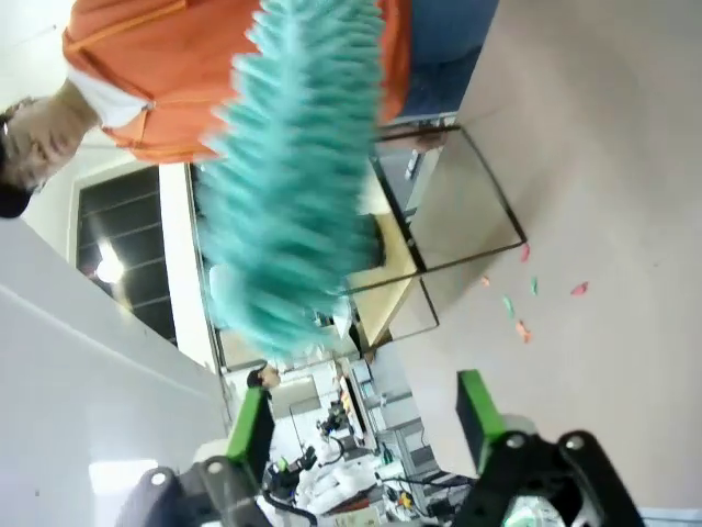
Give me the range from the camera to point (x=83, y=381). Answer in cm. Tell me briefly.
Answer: From the lens, point (x=83, y=381) is about 219.7 centimeters away.
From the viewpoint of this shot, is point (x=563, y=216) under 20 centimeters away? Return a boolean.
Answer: False
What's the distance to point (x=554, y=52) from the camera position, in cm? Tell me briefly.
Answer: The range from the camera to point (x=554, y=52) is 32.6 centimeters.
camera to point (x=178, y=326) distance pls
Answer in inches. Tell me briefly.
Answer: Point (x=178, y=326) appears at a camera distance of 216.2 inches.
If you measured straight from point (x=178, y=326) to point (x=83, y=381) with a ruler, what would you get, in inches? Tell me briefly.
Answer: Going straight from point (x=178, y=326) to point (x=83, y=381) covers 133.2 inches.
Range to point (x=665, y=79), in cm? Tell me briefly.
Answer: Seen from the camera, point (x=665, y=79) lies at a depth of 21.6 centimeters.
